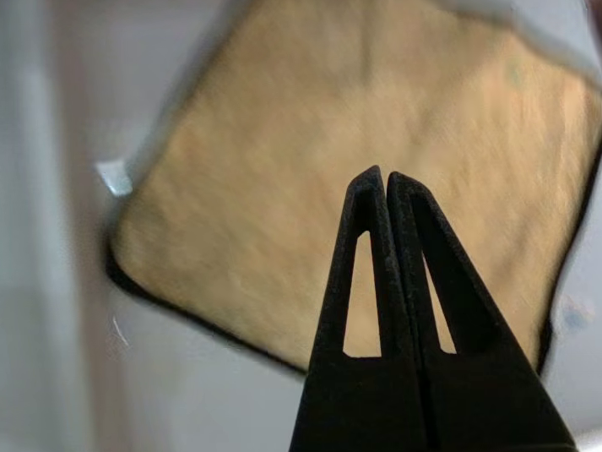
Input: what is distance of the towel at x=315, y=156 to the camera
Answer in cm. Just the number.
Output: 35.0
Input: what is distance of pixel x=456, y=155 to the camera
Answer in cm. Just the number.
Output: 35.7
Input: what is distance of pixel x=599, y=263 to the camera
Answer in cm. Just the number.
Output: 35.6
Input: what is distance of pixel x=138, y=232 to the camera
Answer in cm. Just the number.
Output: 33.2
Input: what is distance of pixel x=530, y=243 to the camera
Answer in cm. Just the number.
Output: 35.2
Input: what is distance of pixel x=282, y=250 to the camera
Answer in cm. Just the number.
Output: 34.1
